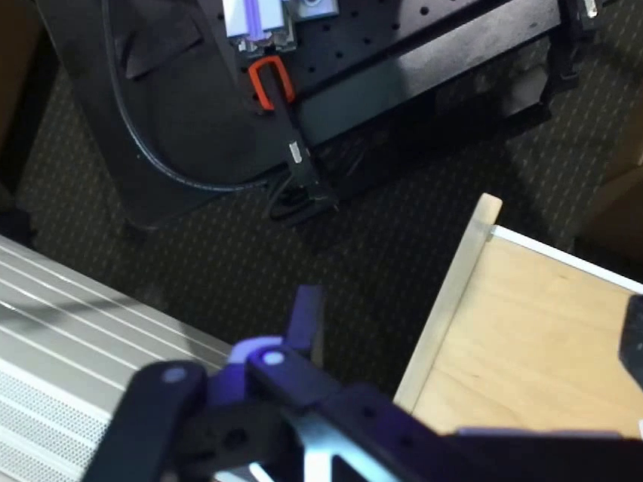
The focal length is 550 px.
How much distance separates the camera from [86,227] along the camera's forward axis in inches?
52.16

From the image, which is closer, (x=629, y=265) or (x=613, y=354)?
(x=613, y=354)

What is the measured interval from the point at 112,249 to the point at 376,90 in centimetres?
100.9

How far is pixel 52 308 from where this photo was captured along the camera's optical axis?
0.94 metres

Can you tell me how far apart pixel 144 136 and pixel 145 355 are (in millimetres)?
499

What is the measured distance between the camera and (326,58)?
0.45 metres

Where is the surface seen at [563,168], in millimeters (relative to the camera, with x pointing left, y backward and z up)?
(-509, -1122, 153)

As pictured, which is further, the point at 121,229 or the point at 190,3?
the point at 121,229

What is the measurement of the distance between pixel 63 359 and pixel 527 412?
0.59 meters

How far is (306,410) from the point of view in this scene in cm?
9.4

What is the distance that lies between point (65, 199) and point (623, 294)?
4.037 feet

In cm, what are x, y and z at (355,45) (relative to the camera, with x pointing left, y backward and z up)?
(-2.8, -45.3, 16.0)

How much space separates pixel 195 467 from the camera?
110mm

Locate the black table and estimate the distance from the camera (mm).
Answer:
(176, 126), 484 mm

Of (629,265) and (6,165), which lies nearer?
(629,265)

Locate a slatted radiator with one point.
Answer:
(44, 302)

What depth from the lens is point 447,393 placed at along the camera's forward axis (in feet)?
1.54

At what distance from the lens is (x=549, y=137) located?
1.13 metres

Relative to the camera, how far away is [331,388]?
0.10m
